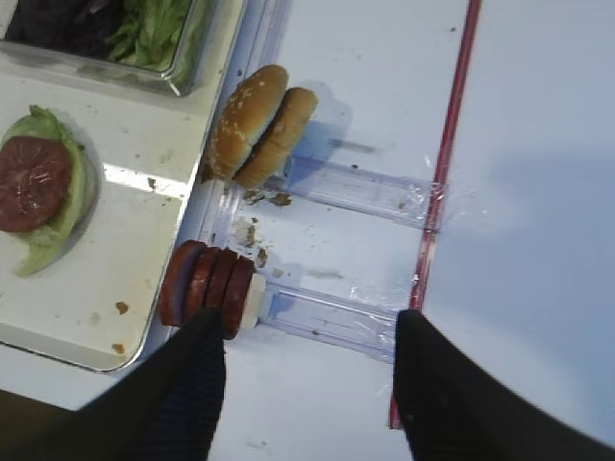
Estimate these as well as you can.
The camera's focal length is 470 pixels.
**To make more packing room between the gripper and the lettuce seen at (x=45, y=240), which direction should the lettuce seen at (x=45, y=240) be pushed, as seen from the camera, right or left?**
left

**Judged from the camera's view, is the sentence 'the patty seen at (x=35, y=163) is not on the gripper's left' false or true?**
false

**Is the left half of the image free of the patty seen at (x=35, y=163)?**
no

